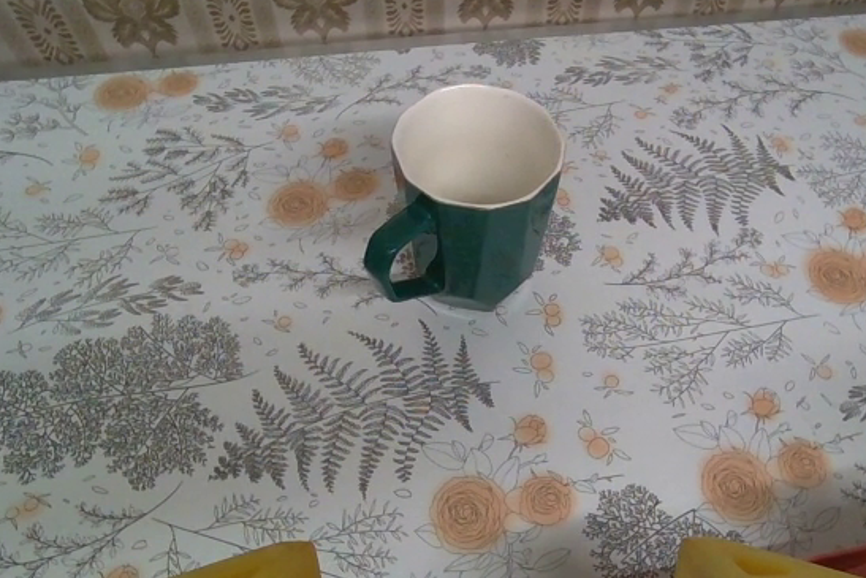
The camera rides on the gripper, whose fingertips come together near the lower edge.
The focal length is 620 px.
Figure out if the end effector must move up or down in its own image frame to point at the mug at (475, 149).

Up, toward the mug at (475, 149).

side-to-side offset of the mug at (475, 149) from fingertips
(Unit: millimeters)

Probably 9 mm to the left.

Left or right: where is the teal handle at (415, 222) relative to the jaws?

The teal handle at (415, 222)? left.

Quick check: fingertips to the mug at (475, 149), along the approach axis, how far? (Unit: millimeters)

Estimated 275 mm.

